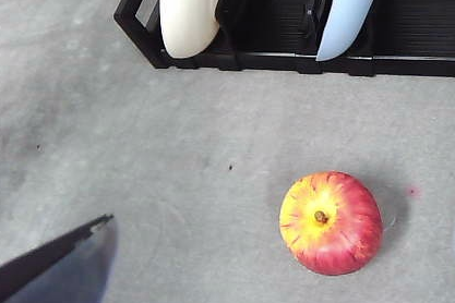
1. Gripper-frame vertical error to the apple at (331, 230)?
down by 10.6 cm
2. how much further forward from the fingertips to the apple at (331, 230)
~16.5 cm
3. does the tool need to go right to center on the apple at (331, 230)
yes
